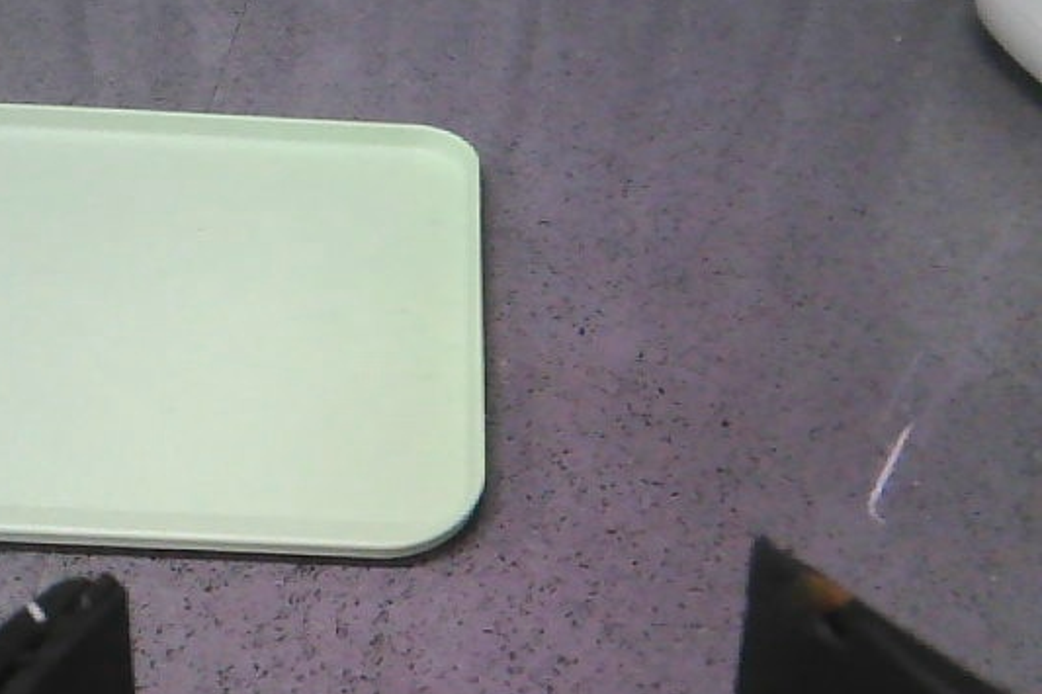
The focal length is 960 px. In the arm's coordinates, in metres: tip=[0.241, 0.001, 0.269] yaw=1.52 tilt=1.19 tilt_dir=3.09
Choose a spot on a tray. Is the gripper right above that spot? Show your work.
Tray: at (85, 325)
Going straight down, the gripper lands: below the picture
Error right in the picture ≈ -0.136 m
Error up in the picture ≈ 0.238 m
Picture right, in the arm's axes = (cos(yaw), sin(yaw)) = (cos(1.52), sin(1.52)) = (0.051, 0.999)
Picture up, in the arm's axes = (-sin(yaw), cos(yaw)) = (-0.999, 0.051)
Move = error right × picture right + error up × picture up = -0.136 × (0.051, 0.999) + 0.238 × (-0.999, 0.051) = (-0.245, -0.124) m
Goal = tip + move = (0.241, 0.001) + (-0.245, -0.124) = (-0.004, -0.123) m
Length of the move = √((-0.245)² + (-0.124)²) = 0.275 m
Lined up (within 0.02 m)? 0.275 ≥ 0.02, so no
